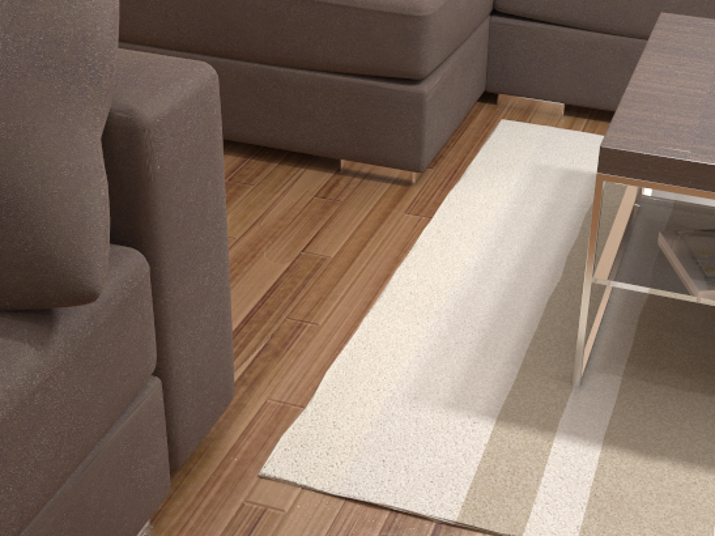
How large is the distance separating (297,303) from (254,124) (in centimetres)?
77

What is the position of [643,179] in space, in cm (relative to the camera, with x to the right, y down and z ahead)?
(53, -16, 212)

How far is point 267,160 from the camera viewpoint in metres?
3.35

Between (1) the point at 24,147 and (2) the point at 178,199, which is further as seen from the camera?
(2) the point at 178,199

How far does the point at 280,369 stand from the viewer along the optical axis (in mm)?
2476

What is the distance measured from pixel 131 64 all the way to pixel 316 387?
2.70 feet

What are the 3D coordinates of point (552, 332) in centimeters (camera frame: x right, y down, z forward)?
(43, 14, 257)

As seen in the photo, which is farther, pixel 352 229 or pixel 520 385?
pixel 352 229

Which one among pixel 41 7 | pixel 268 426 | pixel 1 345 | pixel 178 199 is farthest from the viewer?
pixel 268 426

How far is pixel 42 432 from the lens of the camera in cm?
161

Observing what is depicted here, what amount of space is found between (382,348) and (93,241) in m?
1.01

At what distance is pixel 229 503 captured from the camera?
2125mm

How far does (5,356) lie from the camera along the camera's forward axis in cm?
157

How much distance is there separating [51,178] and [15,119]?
0.10 m

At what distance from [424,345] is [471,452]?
0.37 m

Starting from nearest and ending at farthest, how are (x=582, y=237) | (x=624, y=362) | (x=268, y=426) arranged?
(x=268, y=426) < (x=624, y=362) < (x=582, y=237)

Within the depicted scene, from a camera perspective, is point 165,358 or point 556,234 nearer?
point 165,358

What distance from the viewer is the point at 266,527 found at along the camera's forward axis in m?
2.07

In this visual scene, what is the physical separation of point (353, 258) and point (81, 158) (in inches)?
50.3

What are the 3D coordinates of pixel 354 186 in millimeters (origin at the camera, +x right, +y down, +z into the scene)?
(-6, -227, 3209)

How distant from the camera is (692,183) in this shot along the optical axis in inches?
82.5

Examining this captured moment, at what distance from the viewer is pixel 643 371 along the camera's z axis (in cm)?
245

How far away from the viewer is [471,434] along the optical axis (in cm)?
227
